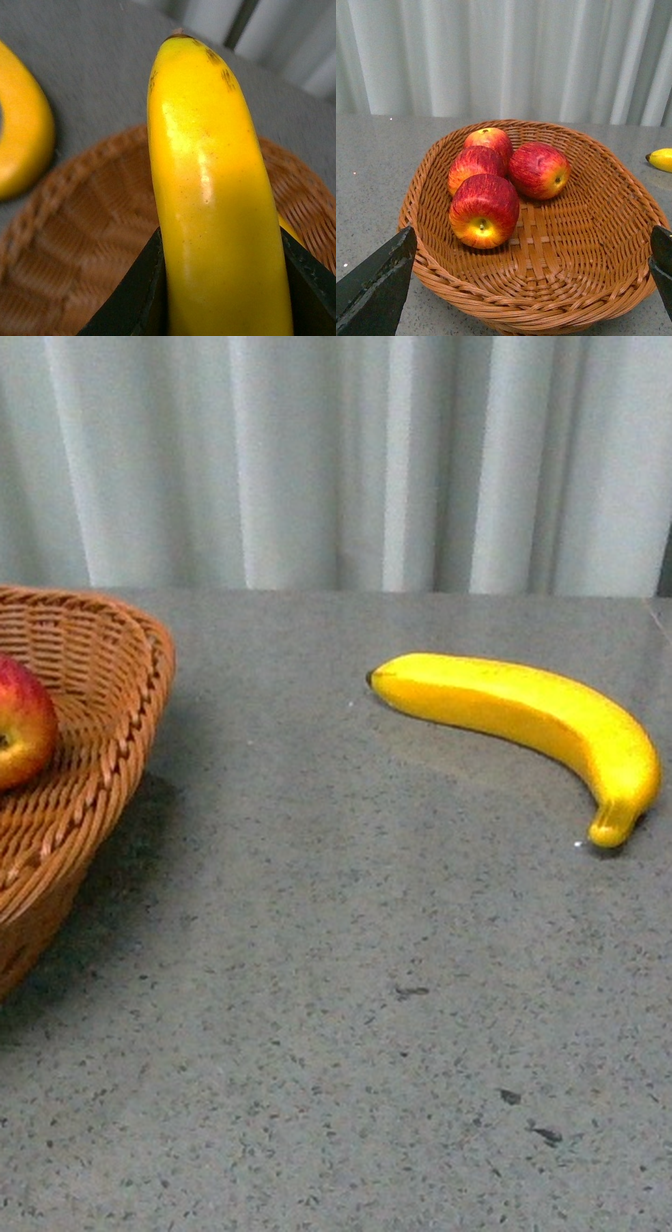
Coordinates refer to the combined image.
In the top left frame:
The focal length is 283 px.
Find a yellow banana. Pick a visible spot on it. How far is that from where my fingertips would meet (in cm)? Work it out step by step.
Where the fingertips would meet: pixel (208, 232), depth ~ 10.0 cm
Yellow banana: pixel (211, 201), depth ~ 7.4 cm
Forward = object depth - fingertip depth = 7.4 - 10.0 = -2.6 cm
Right of the fingertips ~ -0.1 cm
Down from the fingertips ~ -1.4 cm
Distance = sqrt(forward**2 + right**2 + down**2) = sqrt((-2.6)**2 + (-0.1)**2 + (-1.4)**2) = 3.0 cm
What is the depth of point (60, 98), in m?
0.283
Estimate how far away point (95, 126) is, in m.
0.279
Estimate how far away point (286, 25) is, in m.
0.370
